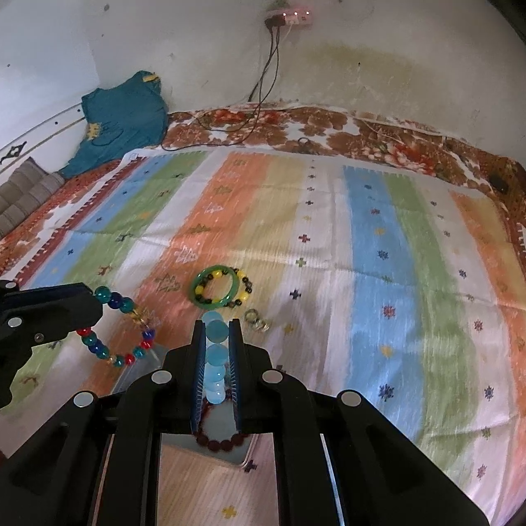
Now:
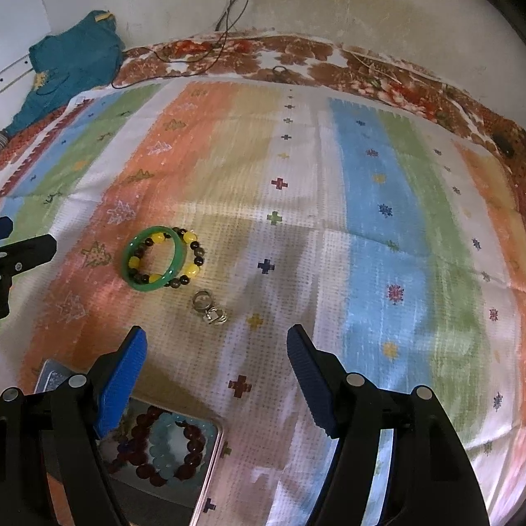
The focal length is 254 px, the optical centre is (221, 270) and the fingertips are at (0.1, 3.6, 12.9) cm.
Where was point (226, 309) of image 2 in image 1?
[268, 321]
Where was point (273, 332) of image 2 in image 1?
[300, 336]
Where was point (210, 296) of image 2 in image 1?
[256, 313]
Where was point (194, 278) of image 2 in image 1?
[245, 301]
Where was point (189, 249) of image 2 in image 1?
[241, 282]
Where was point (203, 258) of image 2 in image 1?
[251, 288]
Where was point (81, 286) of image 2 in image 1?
[156, 304]
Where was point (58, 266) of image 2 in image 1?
[135, 289]
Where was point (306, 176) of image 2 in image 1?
[323, 232]
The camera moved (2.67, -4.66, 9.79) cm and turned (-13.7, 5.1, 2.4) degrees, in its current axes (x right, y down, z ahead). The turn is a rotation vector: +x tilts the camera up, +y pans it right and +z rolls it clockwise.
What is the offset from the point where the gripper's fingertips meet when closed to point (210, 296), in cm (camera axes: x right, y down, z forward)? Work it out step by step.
In image 1: (256, 313)
Lens distortion: small
Without the rotation = (256, 313) rotated by (13.7, -5.1, -2.4) degrees = (233, 251)
Parallax in y = 251 - 296 = -45 px
Pixels from centre = 251 - 270 = -19 px
Depth = (focal length · move down - pixels from centre · move ahead) / parallax = (254 · (-4.66) - (-19) · 9.79) / (-45) = (-1183.64 - (-186.01)) / (-45) = -997.63 / (-45) = 22.2 cm
Right of the camera = (x - centre x) · depth / focal length = (210 - 221) · 22.2 / 254 = -1.0 cm
Down from the camera = (y - centre y) · depth / focal length = (296 - 270) · 22.2 / 254 = 2.3 cm
From the fingertips = (right, down, depth) - fingertips = (-1.0, 2.3, 22.2) - (0.1, 3.6, 12.9) = (-1.1, -1.3, 9.3) cm
Would the fingertips close on that exact spot? no
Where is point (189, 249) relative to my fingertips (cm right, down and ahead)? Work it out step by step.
In image 1: (241, 282)
Lens distortion: small
Without the rotation = (241, 282) rotated by (13.7, -5.1, -2.4) degrees = (218, 220)
Parallax in x = 218 - 189 = 29 px
Pixels from centre = 218 - 221 = -3 px
Depth = (focal length · move right - pixels from centre · move ahead) / parallax = (254 · 2.67 - (-3) · 9.79) / 29 = (678.18 - (-29.37)) / 29 = 707.55 / 29 = 24.4 cm
Right of the camera = (x - centre x) · depth / focal length = (189 - 221) · 24.4 / 254 = -3.1 cm
Down from the camera = (y - centre y) · depth / focal length = (249 - 270) · 24.4 / 254 = -2.0 cm
From the fingertips = (right, down, depth) - fingertips = (-3.1, -2.0, 24.4) - (0.1, 3.6, 12.9) = (-3.2, -5.6, 11.5) cm
Would the fingertips close on that exact spot? no
